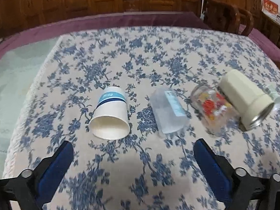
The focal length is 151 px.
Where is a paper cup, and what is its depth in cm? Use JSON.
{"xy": [110, 115], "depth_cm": 23.7}
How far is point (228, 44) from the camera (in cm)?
53.6
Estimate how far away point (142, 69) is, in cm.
40.7
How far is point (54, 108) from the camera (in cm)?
32.5
